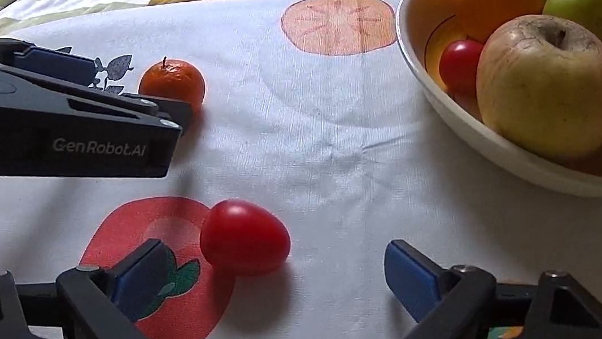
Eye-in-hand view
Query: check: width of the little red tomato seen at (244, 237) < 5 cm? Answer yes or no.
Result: Yes
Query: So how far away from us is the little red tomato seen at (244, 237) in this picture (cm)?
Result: 16 cm
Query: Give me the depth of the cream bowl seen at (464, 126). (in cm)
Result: 17 cm
